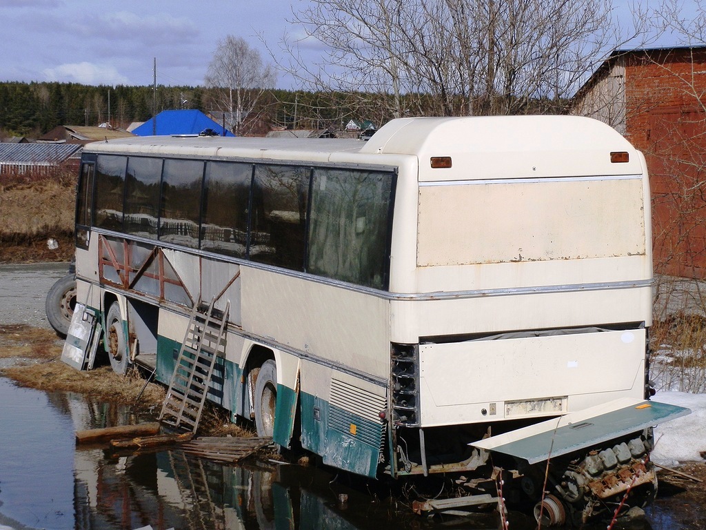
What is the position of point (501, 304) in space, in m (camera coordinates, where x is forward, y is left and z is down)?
(7.44, -1.14, 0.30)

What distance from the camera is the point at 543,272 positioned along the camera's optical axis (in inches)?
297

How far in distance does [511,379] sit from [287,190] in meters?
2.89

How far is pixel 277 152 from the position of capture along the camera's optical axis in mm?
9312

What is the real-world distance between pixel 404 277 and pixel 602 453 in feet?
6.32

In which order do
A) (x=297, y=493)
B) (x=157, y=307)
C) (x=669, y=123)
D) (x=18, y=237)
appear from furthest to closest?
(x=18, y=237), (x=669, y=123), (x=157, y=307), (x=297, y=493)

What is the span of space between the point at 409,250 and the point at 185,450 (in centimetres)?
394

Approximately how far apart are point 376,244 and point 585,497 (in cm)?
243

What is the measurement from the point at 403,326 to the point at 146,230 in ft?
19.7

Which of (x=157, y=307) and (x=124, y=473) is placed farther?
(x=157, y=307)

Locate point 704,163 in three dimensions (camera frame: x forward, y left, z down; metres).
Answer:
(14.73, -5.36, -1.54)

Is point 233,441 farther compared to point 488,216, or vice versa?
point 233,441

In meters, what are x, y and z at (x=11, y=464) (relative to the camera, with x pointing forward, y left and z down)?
(9.37, 3.31, 1.93)

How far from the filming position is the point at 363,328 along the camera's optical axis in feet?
25.3

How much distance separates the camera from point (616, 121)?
15.9 meters

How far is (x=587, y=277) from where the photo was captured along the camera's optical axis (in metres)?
7.66

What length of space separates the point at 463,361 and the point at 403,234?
1065 millimetres

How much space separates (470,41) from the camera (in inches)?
587

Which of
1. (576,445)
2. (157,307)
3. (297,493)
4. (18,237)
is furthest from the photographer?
(18,237)

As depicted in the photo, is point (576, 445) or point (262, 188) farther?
point (262, 188)

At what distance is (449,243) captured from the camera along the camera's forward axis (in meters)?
7.30

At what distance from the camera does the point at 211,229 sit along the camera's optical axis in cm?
1060

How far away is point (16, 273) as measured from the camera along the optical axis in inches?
1054
